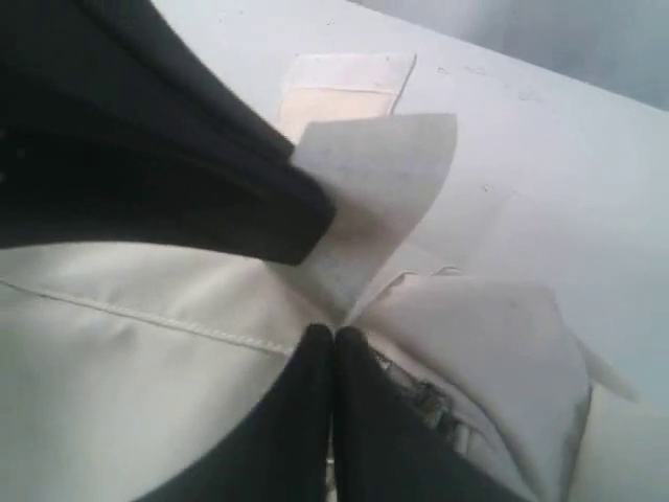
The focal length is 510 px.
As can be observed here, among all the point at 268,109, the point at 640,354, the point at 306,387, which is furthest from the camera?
the point at 268,109

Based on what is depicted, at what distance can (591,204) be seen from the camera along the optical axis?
13.94 inches

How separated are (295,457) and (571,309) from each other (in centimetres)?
29.5

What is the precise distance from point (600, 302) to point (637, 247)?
1.89 inches

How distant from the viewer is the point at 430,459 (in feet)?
0.226

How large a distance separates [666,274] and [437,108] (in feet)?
0.643

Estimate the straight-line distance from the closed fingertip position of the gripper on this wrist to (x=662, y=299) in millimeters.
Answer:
282

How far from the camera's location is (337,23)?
47.4 centimetres

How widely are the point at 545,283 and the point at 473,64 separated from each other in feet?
0.652

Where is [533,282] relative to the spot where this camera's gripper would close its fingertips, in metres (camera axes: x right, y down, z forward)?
(0.129, 0.003, 0.211)

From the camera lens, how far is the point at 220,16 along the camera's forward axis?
1.633 feet

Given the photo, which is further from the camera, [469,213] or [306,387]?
[469,213]

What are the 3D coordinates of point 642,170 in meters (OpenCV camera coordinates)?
(0.215, -0.040, 0.362)

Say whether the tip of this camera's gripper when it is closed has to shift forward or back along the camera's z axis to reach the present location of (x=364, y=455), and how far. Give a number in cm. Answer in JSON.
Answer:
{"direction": "back", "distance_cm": 5.0}

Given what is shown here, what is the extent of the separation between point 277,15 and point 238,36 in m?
0.042

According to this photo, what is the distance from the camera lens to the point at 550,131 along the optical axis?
0.387 metres

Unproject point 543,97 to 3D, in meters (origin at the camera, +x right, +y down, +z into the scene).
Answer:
(0.163, -0.102, 0.403)

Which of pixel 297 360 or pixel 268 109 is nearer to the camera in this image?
pixel 297 360

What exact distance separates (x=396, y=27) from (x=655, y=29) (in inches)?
8.18

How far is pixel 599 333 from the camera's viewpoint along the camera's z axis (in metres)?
0.312

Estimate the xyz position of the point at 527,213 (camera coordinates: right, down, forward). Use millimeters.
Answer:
(134, -10, 356)

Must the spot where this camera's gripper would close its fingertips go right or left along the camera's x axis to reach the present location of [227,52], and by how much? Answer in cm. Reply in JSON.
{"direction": "left", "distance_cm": 9.6}

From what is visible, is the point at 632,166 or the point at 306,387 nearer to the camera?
the point at 306,387

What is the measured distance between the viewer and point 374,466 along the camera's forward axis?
2.62 inches

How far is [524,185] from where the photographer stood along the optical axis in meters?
0.367

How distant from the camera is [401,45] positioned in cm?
45.2

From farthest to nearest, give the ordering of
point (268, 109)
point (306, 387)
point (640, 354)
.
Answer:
point (268, 109)
point (640, 354)
point (306, 387)
